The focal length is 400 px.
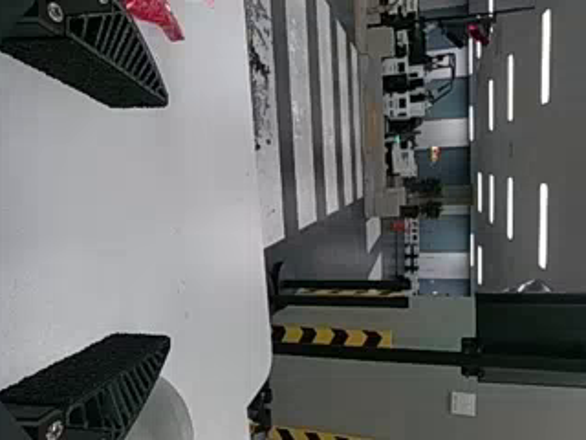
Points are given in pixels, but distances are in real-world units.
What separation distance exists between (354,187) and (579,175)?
272.3cm

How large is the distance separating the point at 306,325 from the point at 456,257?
11.85m

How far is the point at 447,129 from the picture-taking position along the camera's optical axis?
42.650 feet

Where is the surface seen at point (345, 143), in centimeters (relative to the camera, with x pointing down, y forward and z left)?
(-96.4, 500.7, -66.6)

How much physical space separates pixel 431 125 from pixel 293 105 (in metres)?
11.39

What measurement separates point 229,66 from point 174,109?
150 millimetres

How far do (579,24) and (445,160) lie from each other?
9026 millimetres

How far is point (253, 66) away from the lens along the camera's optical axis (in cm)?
240.2

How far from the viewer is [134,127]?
36.2cm

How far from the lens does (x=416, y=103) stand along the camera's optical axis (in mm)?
9253

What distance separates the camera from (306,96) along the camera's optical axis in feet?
11.36

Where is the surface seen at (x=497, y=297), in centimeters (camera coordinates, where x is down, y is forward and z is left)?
(28.4, 140.3, -74.4)

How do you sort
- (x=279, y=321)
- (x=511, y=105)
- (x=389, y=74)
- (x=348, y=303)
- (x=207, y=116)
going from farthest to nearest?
(x=389, y=74), (x=511, y=105), (x=279, y=321), (x=348, y=303), (x=207, y=116)

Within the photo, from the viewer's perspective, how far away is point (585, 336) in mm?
1266

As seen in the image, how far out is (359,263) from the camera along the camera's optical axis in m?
6.05

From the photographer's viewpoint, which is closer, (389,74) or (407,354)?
(407,354)

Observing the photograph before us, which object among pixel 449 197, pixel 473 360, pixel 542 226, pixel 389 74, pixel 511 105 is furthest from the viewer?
pixel 449 197

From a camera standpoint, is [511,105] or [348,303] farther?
[511,105]

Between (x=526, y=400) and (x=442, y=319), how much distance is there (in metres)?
0.60

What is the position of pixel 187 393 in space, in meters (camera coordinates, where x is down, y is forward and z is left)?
(0.184, 0.429, 0.111)

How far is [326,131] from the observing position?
4.12m

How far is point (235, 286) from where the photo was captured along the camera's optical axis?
1.769 feet
